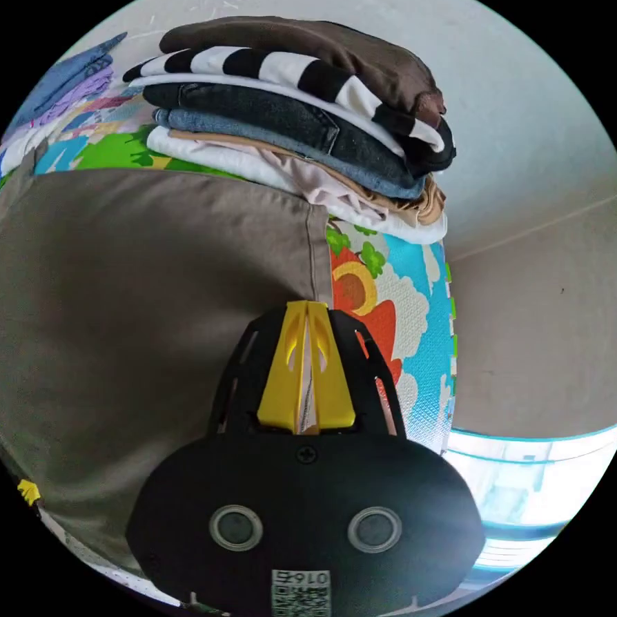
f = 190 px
Q: What distance is point (237, 330) from the camera at (centimetres)? No need to be exact.
A: 16
Q: Can you tell me whether point (442, 364) or point (475, 281) is closer to the camera?
A: point (442, 364)
Q: Can you tell how far point (350, 403) is from the camera (centimetres)? No need to be exact.
A: 6
